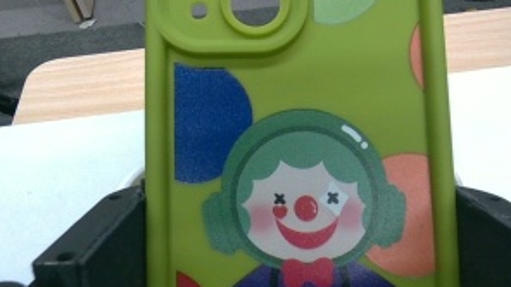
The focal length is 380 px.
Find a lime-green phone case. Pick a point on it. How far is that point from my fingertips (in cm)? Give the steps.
Where the fingertips would meet: pixel (299, 205), depth ≈ 11.4 cm
Lime-green phone case: pixel (301, 189), depth ≈ 9.2 cm
Forward = object depth - fingertip depth = 9.2 - 11.4 = -2.2 cm
Right of the fingertips ≈ -0.1 cm
Down from the fingertips ≈ -0.5 cm
Total distance = sqrt(forward^2 + right^2 + down^2) = sqrt((-2.2)^2 + (-0.1)^2 + (-0.5)^2) = 2.3 cm
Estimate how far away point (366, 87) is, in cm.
9.3
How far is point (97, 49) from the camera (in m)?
1.36
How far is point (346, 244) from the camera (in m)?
0.09
